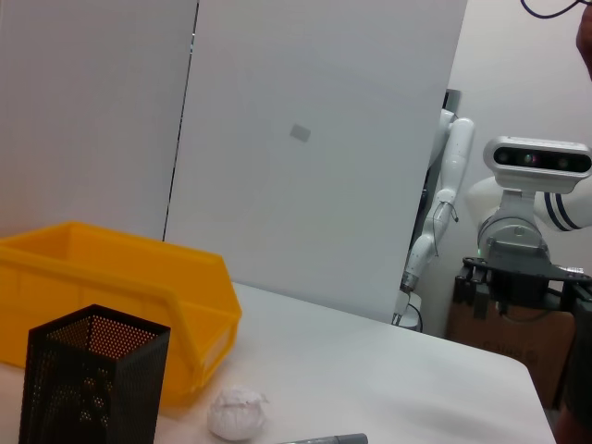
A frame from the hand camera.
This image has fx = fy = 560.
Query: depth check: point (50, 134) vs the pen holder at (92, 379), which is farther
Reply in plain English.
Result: Depth comparison of point (50, 134) and the pen holder at (92, 379): the farther is point (50, 134).
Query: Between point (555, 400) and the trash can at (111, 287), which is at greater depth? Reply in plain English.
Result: Ranking point (555, 400) and the trash can at (111, 287) by depth, the farther comes out as point (555, 400).
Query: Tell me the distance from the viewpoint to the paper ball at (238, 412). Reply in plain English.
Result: The distance between the camera and the paper ball at (238, 412) comes out to 48.4 cm.
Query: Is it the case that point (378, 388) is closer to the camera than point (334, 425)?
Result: No
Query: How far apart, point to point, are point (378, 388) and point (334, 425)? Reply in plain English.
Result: From point (378, 388) to point (334, 425) it is 11.3 cm.
